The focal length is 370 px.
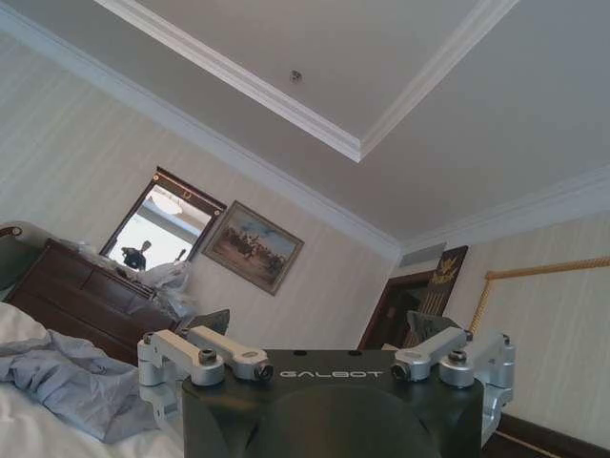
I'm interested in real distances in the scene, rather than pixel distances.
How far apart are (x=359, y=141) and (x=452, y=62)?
3.707ft

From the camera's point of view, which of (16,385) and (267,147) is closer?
(16,385)

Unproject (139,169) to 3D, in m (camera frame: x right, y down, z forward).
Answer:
(-1.510, -0.579, 3.472)

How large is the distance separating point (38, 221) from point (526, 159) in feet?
12.198

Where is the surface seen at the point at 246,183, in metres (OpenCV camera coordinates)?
(-0.541, -0.468, 3.672)

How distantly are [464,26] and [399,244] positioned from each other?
8.020 ft

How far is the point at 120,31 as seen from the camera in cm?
288.1

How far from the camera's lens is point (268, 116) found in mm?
2968

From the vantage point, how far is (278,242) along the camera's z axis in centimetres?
361.7

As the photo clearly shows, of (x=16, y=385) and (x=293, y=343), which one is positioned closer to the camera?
(x=16, y=385)

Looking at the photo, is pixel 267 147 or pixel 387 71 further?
pixel 267 147

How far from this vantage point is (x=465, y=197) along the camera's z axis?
2661 millimetres

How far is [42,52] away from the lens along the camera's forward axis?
3.485 metres

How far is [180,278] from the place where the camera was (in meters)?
2.939

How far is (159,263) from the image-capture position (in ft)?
10.893

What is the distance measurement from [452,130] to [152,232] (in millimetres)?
2590

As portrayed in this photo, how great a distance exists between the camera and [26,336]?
4.107ft

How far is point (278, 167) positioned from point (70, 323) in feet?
7.184

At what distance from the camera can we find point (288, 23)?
218.0 cm

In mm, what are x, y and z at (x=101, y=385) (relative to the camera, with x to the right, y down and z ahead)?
(-528, 408, 977)

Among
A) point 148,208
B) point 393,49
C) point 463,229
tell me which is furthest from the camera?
point 148,208

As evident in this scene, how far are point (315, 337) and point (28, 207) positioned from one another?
278.5cm

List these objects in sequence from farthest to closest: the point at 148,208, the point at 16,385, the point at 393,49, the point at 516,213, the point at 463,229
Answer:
the point at 148,208 > the point at 463,229 > the point at 516,213 > the point at 393,49 > the point at 16,385
